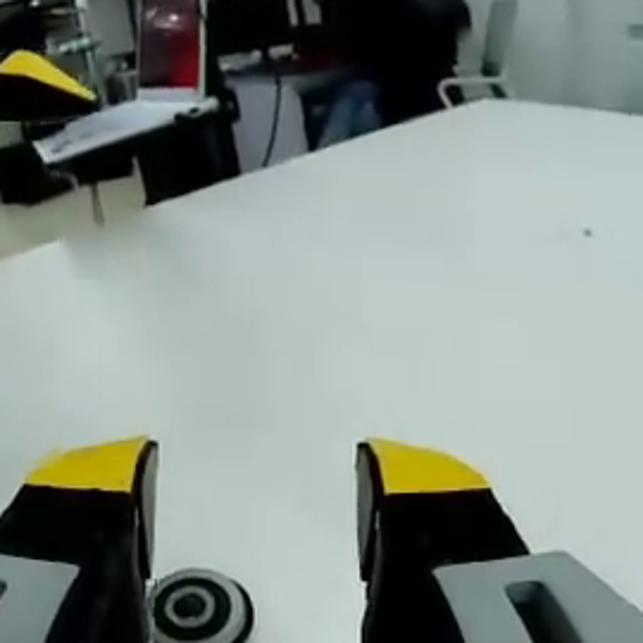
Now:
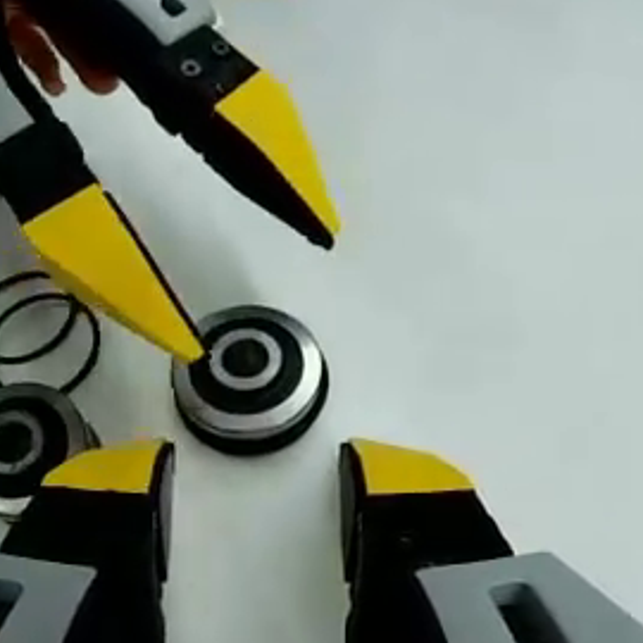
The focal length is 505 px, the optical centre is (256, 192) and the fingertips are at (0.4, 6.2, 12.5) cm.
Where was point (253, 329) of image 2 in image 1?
[193, 586]
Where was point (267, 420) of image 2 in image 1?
out of view
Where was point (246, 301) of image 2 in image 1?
[185, 564]
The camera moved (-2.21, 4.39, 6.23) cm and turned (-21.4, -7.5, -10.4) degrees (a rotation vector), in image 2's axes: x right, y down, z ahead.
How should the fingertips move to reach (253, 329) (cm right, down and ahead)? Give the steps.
Same point in image 1: (193, 586)
Lens distortion: too large to triangulate
Depth by eye: about 13.6 cm
Right of the camera = (x - centre x) * depth / focal length = (253 - 256) * 13.6 / 505 = -0.1 cm
Down from the camera = (y - centre y) * depth / focal length = (329 - 192) * 13.6 / 505 = 3.7 cm
Offset = (right, down, depth) - fingertips = (-0.1, 3.7, 13.6) - (0.4, 6.2, 12.5) = (-0.5, -2.5, 1.1) cm
Between the fingers? no
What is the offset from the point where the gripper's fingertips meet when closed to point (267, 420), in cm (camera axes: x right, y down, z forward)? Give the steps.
Same point in image 1: out of view, so can't triangulate
Depth by eye: about 11.6 cm
Right of the camera: about 0.3 cm
Down from the camera: about 5.6 cm
Offset = (right, down, depth) - fingertips = (0.3, 5.6, 11.6) - (0.4, 6.2, 12.5) = (-0.1, -0.6, -0.9) cm
Between the fingers? yes
